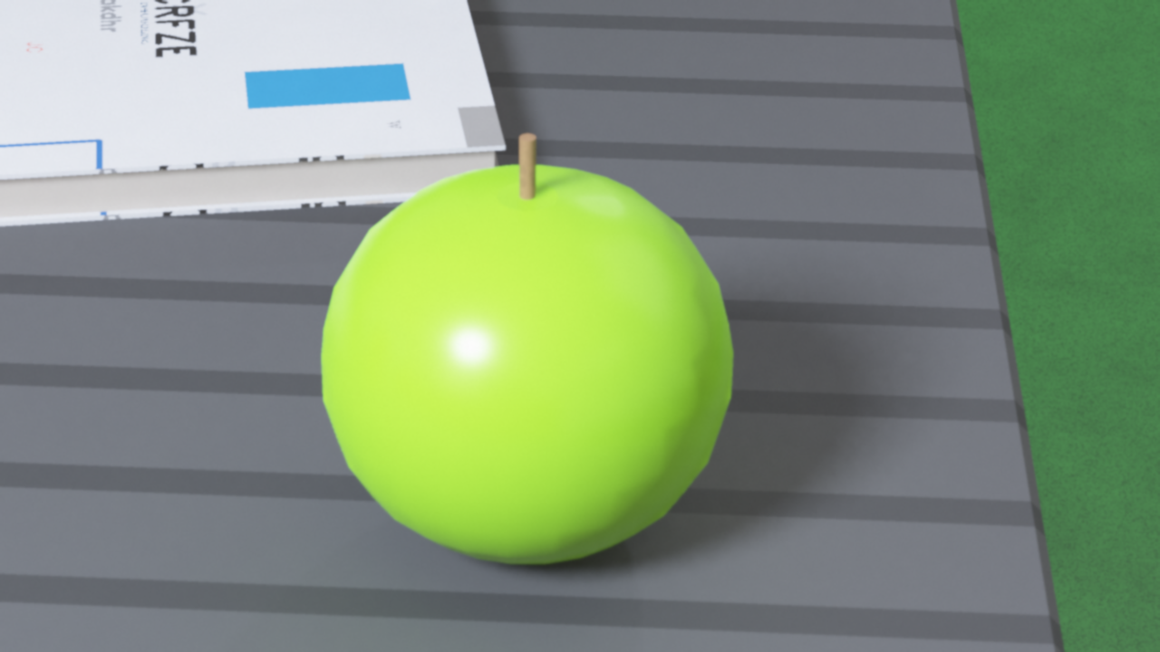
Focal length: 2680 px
Input: does pixel x=36, y=542 sit further than 7.5 in away from the lens
Return a boolean.
Output: True
Input: Using depth, how far is pixel x=513, y=257 from pixel x=36, y=542, in inches?
Output: 4 in
Input: Depth estimate for pixel x=244, y=152, please. I need it in inches.
Output: 21 in
Input: Work out how far pixel x=244, y=152 is from pixel x=547, y=27. I need it in inches.
Output: 4 in
Input: How much distance lies between pixel x=293, y=188 and pixel x=390, y=633, point to point, in inches?
Output: 6 in
Input: what depth is pixel x=390, y=633 at
I need it in inches.
Output: 16 in
Input: Tell me the distance between the camera and pixel x=293, y=188. I need it in inches.
Output: 21 in
